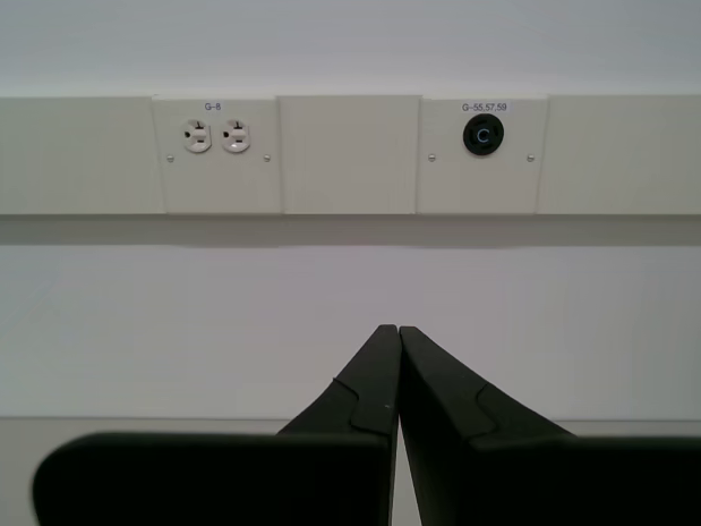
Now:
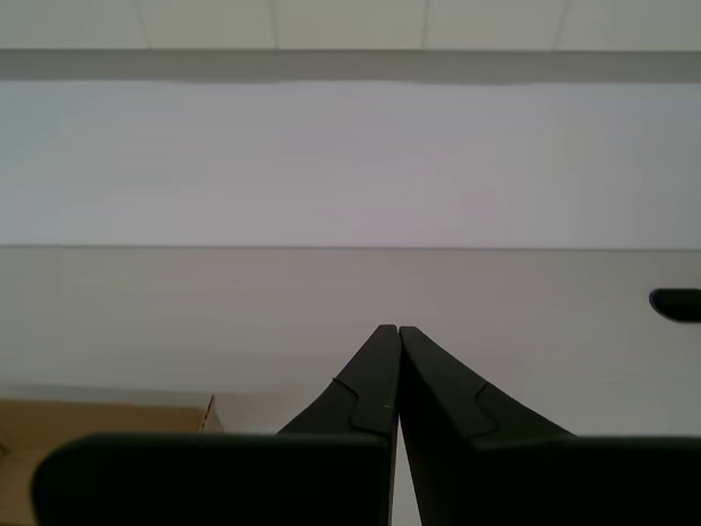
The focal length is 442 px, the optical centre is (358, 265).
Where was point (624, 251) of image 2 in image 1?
[646, 413]
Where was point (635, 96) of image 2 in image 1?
[620, 254]
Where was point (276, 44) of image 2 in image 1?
[282, 208]
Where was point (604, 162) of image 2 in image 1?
[604, 317]
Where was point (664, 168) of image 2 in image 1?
[665, 323]
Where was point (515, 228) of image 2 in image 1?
[525, 389]
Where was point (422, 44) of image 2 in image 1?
[416, 208]
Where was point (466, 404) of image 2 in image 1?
on the gripper
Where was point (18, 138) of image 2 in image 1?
[24, 296]
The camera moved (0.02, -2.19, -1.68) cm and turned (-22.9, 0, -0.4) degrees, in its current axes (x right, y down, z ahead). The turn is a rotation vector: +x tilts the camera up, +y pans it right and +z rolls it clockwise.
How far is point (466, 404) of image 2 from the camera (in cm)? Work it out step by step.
Same point in image 1: it moves with the camera, so can't triangulate
Estimated depth ≈ 6.6 cm
